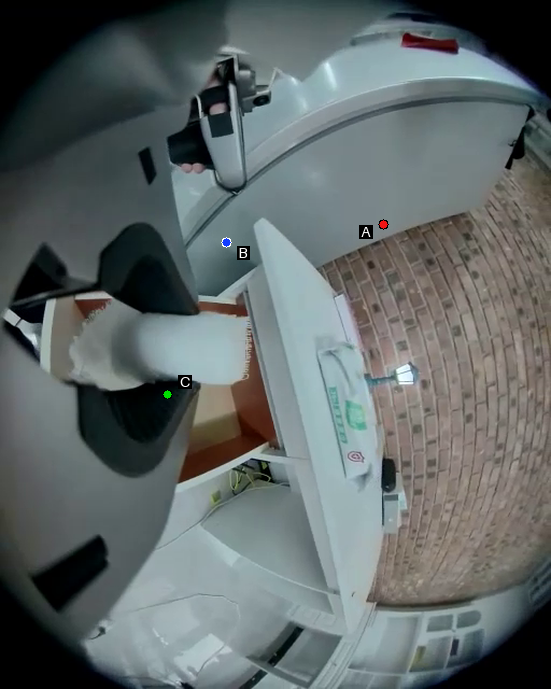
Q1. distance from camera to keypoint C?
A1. It's about 8.6 centimeters away.

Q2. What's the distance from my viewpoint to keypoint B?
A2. Its depth is about 40.4 centimeters.

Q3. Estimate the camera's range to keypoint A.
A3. 43.2 centimeters.

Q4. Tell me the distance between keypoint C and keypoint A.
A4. Around 72.0 centimeters, point to point.

